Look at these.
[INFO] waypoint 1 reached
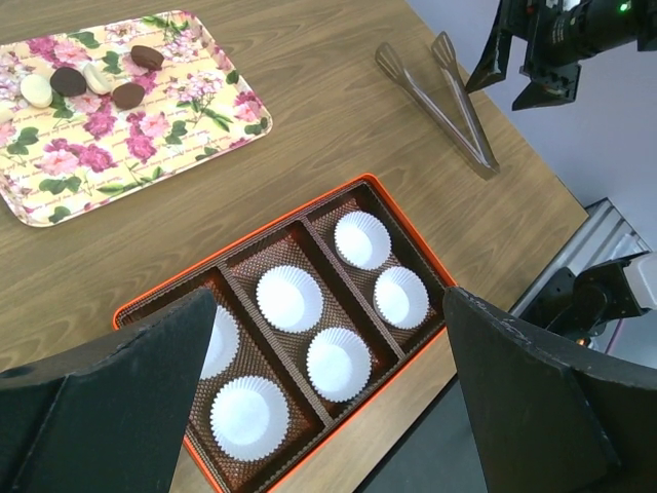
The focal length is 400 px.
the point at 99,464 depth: 7.7 cm.
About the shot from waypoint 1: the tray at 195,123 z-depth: 48.2 cm.
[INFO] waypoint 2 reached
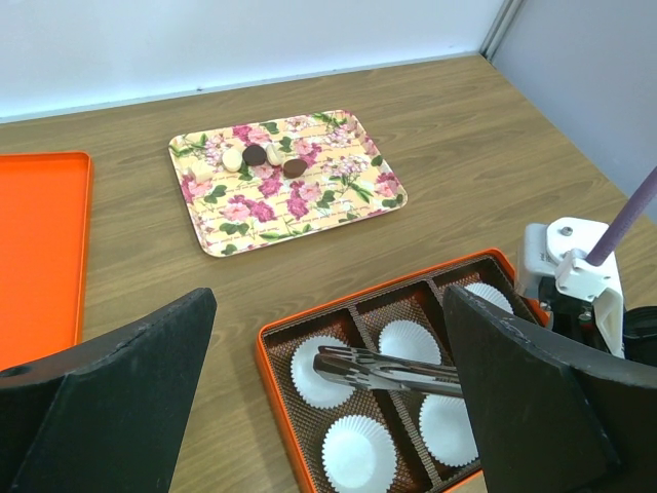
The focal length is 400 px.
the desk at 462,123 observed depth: 72.1 cm.
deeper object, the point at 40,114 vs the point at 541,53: The point at 541,53.
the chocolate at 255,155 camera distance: 56.1 cm.
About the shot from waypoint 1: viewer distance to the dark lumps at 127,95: 45.3 cm.
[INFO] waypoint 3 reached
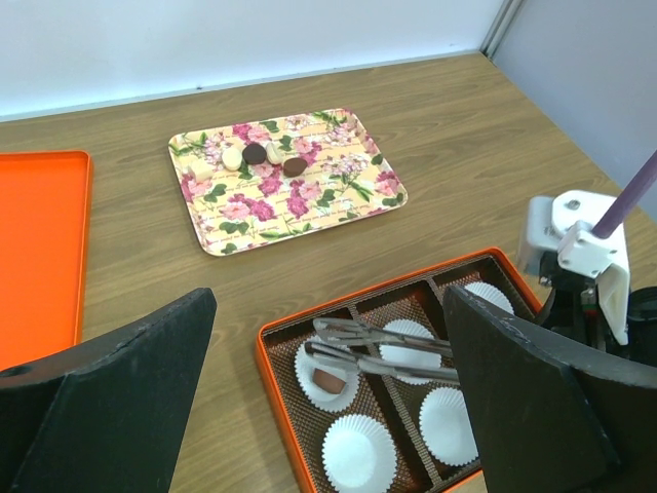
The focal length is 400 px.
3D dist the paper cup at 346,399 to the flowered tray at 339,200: 27.2 cm.
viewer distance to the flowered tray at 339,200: 56.2 cm.
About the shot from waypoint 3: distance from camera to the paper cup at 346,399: 39.8 cm.
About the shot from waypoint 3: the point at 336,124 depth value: 64.7 cm.
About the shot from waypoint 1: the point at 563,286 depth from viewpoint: 57.7 cm.
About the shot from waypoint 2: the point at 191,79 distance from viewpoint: 64.3 cm.
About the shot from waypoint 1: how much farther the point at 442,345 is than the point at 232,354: 11.7 cm.
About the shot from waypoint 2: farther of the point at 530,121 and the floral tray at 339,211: The point at 530,121.
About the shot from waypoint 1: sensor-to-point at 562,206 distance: 67.6 cm.
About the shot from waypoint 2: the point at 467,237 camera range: 57.6 cm.
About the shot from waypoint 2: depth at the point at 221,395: 40.1 cm.
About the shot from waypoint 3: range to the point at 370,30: 73.0 cm.
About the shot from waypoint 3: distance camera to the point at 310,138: 62.0 cm.
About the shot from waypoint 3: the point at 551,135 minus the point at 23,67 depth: 22.6 cm.
